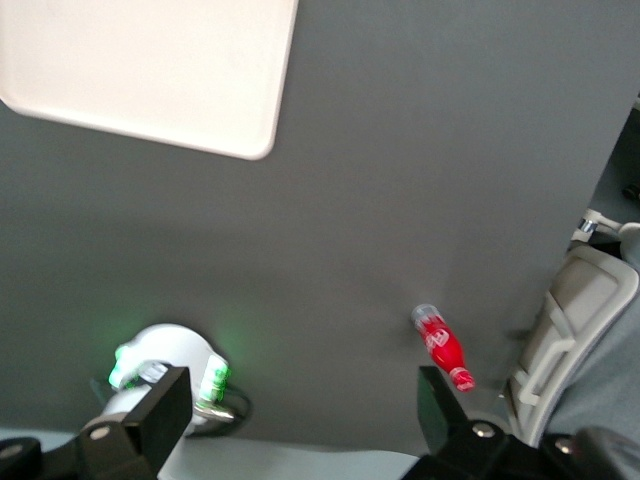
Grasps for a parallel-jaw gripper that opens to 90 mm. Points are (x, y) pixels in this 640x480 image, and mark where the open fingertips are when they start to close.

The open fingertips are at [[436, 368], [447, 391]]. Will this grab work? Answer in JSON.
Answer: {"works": false, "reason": "misses"}

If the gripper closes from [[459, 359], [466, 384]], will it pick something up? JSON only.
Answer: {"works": true}

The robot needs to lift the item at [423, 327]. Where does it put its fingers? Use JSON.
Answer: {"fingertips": [[443, 379], [475, 368]]}

